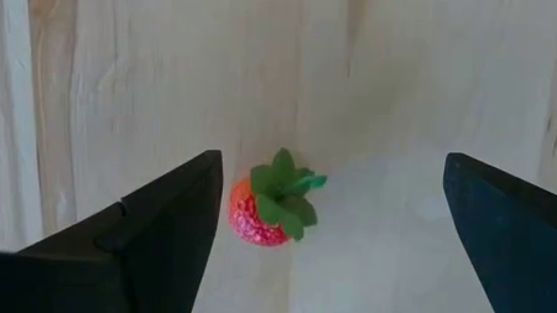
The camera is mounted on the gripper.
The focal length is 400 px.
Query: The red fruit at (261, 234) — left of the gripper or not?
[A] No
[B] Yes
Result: B
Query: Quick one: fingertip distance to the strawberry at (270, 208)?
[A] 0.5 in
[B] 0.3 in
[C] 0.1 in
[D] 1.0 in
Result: D
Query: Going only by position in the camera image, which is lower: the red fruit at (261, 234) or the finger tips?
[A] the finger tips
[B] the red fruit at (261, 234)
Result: B
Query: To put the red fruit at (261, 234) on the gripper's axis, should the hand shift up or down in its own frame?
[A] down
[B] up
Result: A
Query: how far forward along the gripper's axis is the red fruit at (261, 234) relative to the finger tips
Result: 0.3 in
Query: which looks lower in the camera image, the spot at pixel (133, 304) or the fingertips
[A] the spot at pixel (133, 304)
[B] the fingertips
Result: A
